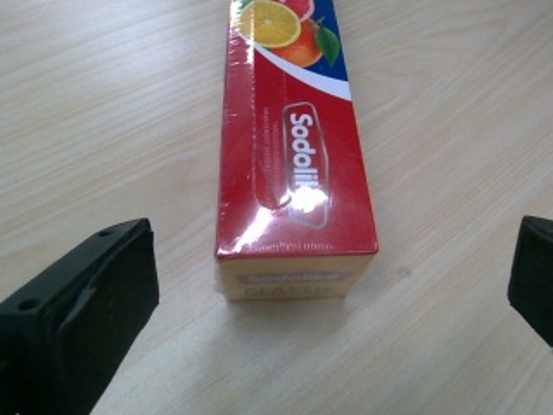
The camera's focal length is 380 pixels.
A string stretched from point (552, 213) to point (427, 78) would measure 4 in.
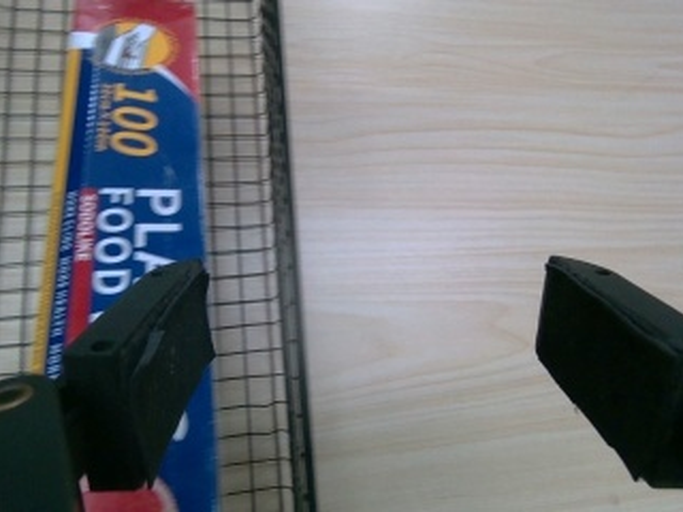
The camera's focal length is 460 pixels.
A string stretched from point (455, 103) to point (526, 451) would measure 8 in.
